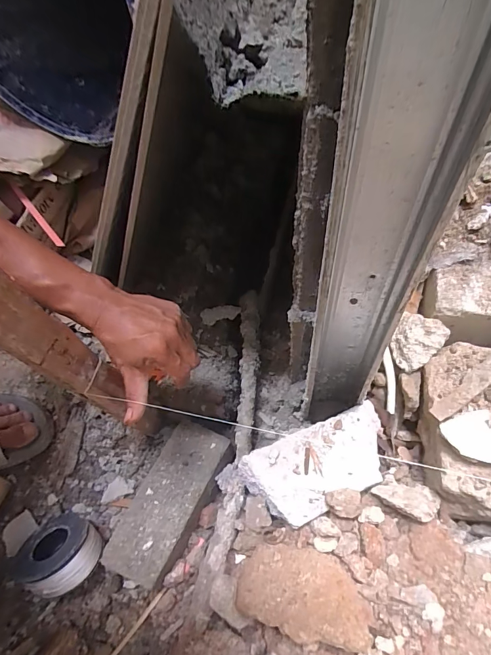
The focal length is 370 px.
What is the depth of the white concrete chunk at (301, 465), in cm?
43.8
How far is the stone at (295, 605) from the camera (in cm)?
38.1
